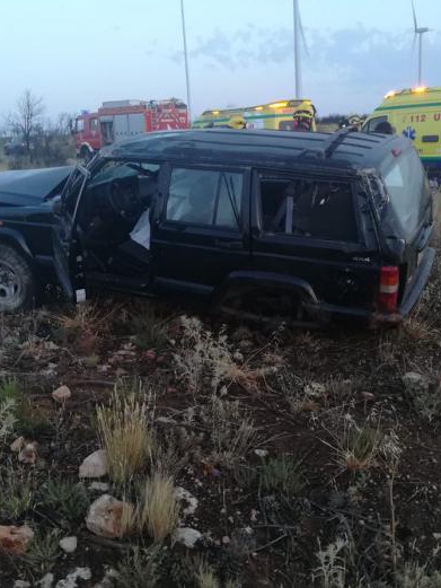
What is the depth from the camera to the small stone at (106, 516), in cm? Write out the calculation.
Edges: (85, 517), (132, 517)
Actual span across the line of sight: about 23.3 cm
Span in the image = 132 - 85 = 47 px
Focal length: about 590 px
Distance = focal length * actual span / span in the image = 590 * 23.3 / 47 = 292.5 cm
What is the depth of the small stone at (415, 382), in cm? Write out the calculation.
Edges: (402, 380), (428, 380)
Actual span across the line of sight: about 19.3 cm
Span in the image = 428 - 402 = 26 px
Distance = focal length * actual span / span in the image = 590 * 19.3 / 26 = 438.0 cm
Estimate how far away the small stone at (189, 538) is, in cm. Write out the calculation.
Edges: (176, 528), (200, 540)
Actual span across the line of sight: about 13.4 cm
Span in the image = sqrt((200 - 176)^2 + (540 - 528)^2) = 27 px
Distance = focal length * actual span / span in the image = 590 * 13.4 / 27 = 292.8 cm
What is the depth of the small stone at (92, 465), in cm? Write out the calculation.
Edges: (97, 449), (97, 478)
Actual span across the line of sight: about 16.6 cm
Span in the image = 478 - 449 = 29 px
Distance = focal length * actual span / span in the image = 590 * 16.6 / 29 = 337.7 cm
